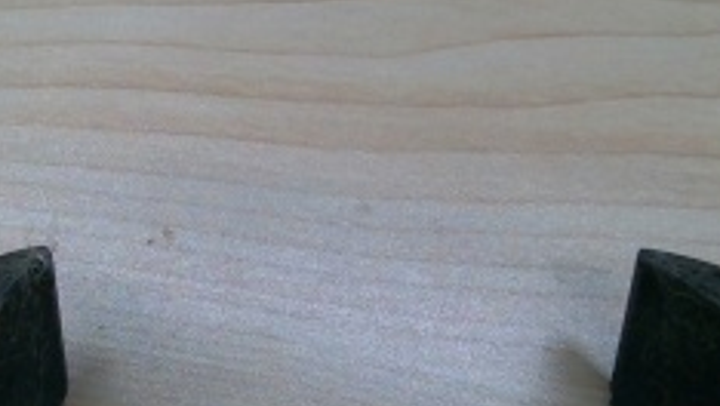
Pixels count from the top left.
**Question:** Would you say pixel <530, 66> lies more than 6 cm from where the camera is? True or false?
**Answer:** true

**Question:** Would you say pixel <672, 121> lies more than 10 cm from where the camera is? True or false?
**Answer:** true

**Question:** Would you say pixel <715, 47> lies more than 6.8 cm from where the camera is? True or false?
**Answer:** true

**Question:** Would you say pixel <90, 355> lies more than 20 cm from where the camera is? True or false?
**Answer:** false

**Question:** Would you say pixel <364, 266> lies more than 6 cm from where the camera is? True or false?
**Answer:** true

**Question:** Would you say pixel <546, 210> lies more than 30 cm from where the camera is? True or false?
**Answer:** false

